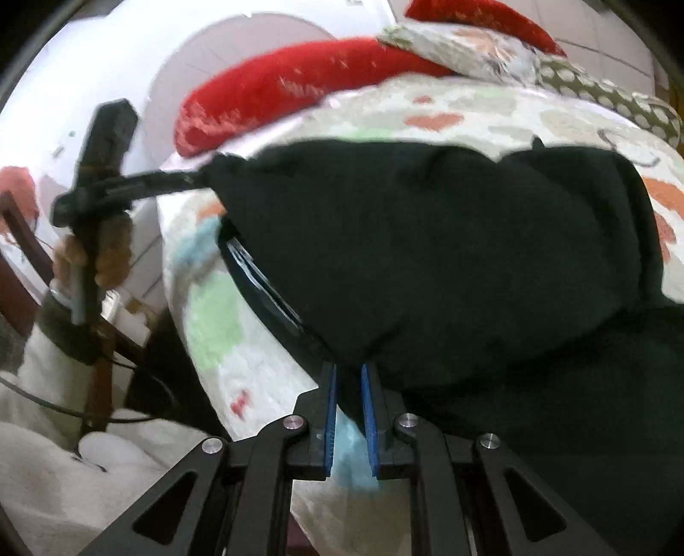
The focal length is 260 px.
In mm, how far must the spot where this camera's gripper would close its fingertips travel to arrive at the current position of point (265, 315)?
70

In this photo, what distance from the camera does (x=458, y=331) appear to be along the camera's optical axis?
11.3 cm

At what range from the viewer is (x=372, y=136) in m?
0.311

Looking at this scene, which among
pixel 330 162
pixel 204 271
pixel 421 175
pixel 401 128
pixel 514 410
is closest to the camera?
pixel 514 410

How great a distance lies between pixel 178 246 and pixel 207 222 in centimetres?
5.2

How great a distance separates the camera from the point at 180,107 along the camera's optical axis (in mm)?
573

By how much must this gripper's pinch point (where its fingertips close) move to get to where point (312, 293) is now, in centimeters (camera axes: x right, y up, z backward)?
(-1.9, 4.2, -1.7)

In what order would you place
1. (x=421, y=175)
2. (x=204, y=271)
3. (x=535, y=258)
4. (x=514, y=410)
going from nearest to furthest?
(x=514, y=410), (x=535, y=258), (x=421, y=175), (x=204, y=271)

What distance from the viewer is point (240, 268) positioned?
0.198 m

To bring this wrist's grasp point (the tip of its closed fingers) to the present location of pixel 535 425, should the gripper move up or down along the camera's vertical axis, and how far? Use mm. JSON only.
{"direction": "down", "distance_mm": 19}

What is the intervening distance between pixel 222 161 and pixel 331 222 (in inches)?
5.23

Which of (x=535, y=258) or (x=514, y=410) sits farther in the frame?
(x=535, y=258)

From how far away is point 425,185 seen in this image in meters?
0.155

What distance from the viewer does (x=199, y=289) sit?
224mm

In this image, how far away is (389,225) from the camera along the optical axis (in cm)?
15.1

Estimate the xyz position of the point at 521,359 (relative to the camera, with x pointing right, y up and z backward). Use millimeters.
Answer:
(82, -26, -100)

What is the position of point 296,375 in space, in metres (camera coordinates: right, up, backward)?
(-0.027, -0.041, -0.145)

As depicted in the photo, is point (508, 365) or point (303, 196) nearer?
point (508, 365)

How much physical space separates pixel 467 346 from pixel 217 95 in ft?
2.990

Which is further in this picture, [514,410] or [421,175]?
[421,175]

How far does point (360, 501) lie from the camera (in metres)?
0.093

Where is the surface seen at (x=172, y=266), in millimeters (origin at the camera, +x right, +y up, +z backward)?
(-215, 47, -279)

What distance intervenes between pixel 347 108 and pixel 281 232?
445 mm

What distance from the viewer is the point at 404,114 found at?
0.341 meters

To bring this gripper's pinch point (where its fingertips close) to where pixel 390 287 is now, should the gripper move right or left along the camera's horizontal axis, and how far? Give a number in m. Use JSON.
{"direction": "right", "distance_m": 0.023}

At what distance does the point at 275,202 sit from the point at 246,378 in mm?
122

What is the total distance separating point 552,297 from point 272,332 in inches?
6.37
